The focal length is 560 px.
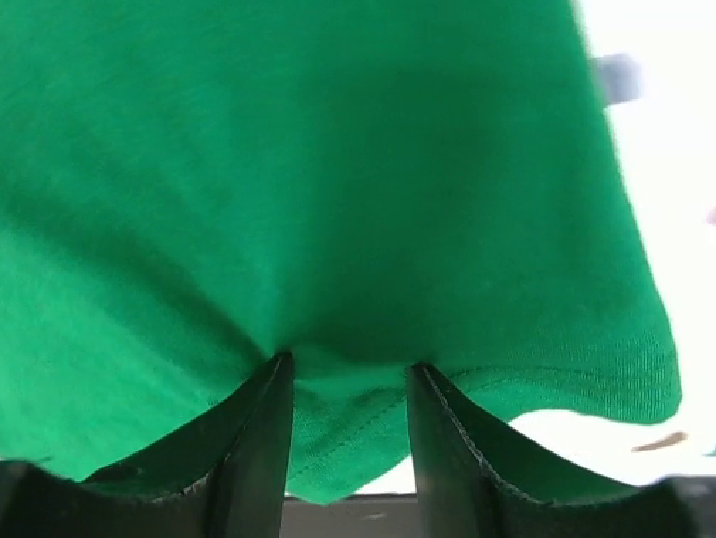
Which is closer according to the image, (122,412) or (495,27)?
(495,27)

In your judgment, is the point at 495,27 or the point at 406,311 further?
the point at 406,311

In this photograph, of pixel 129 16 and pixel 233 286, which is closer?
pixel 129 16

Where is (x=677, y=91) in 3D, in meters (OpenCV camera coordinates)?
(0.051, -0.028, 0.090)

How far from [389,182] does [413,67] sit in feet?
0.076

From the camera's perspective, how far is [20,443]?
196mm

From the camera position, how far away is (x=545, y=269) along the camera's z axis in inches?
4.79

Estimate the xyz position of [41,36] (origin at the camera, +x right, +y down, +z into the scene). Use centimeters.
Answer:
(-5.7, -4.2, 10.2)

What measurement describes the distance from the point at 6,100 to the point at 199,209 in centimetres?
4.3

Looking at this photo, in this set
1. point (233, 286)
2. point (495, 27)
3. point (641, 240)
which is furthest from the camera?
point (233, 286)

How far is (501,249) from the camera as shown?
11.9 centimetres

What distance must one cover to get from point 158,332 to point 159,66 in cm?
7.4

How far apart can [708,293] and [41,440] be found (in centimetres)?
21.3

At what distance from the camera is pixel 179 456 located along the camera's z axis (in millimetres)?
80

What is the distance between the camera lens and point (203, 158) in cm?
11.5

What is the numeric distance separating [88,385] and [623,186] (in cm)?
16.0

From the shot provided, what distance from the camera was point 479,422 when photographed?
0.317ft

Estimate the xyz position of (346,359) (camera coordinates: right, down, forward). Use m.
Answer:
(-0.003, 0.024, 0.147)

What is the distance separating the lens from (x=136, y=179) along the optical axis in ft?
0.397

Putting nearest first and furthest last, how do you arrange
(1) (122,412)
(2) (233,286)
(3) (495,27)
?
(3) (495,27)
(2) (233,286)
(1) (122,412)

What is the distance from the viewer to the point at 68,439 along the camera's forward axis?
7.64 inches

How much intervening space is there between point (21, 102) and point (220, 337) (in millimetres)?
70

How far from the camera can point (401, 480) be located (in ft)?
0.667
